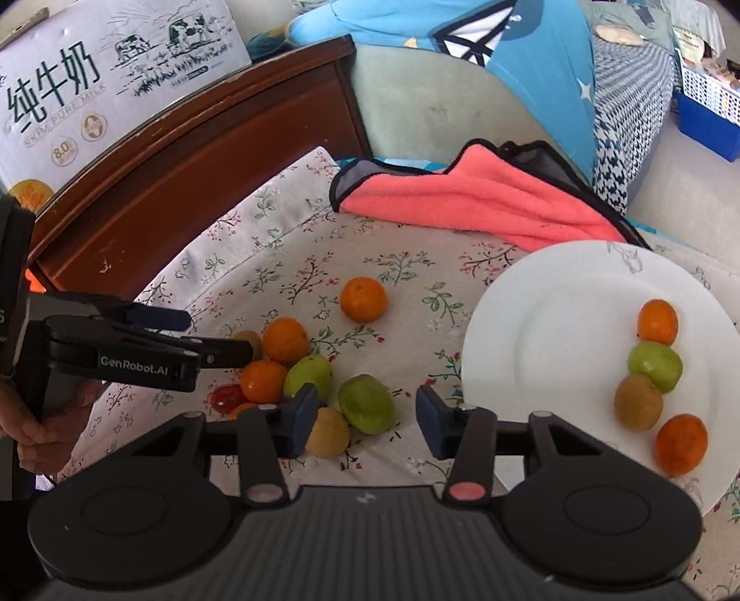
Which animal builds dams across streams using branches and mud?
The beaver builds dams across streams using branches and mud.
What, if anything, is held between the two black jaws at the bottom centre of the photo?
Nothing appears to be held
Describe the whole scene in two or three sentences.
Several orange, green and brownish fruits lie on a floral cloth, and four more rest on a white plate to the right. A pink cloth with a dark edge lies behind them, and black gripper parts show at the left and bottom. In the background are a carton with Chinese writing, a dark wooden panel and blue bedding.
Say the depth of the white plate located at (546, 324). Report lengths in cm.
19.6cm
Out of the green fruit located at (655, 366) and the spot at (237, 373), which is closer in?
the green fruit located at (655, 366)
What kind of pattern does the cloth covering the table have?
The cloth has a pattern of small flowers and leafy sprigs on a pale background.
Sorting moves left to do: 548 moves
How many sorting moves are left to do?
548 moves
